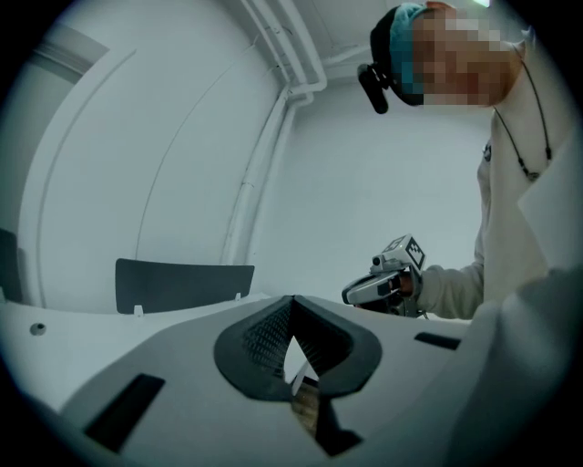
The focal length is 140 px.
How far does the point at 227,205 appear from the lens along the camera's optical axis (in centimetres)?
87.0

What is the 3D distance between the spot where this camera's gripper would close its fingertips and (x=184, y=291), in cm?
74.1

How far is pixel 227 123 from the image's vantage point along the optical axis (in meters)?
0.720

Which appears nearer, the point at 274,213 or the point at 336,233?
the point at 336,233

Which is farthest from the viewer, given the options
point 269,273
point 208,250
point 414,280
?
point 269,273

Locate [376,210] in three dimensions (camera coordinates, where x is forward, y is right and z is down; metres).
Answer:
(0.942, 0.635, -0.157)

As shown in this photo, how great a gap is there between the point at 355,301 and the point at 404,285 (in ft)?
0.349

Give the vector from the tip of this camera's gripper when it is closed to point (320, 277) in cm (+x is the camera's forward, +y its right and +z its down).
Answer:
(89.9, 20.2, 30.4)

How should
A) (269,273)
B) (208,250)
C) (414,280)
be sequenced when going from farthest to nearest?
(269,273), (208,250), (414,280)

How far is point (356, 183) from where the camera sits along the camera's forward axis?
1028 millimetres

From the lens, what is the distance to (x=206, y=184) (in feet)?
2.321

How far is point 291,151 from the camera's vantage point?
1.315 metres

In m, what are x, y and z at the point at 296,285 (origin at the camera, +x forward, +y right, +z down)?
(1.060, 0.030, 0.442)

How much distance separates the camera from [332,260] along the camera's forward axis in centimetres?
99.8

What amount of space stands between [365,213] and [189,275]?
1190 mm

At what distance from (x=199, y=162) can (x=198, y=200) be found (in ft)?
0.698

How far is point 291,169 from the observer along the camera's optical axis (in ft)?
4.182

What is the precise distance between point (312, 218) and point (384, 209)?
567mm

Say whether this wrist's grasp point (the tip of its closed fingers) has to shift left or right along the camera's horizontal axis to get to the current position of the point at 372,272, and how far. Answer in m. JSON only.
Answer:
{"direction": "right", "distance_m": 0.156}

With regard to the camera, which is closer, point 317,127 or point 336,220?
point 336,220

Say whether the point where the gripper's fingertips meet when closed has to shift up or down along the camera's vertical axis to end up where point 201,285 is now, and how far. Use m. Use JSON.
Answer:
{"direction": "down", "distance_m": 0.243}

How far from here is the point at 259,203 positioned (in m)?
1.088

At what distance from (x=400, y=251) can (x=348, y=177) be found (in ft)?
3.345

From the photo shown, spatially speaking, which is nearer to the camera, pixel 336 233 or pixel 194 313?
pixel 194 313

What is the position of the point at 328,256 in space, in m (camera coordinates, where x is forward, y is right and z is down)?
(1.016, 0.271, 0.196)

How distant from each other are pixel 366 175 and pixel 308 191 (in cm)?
51.1

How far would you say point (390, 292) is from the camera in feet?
0.597
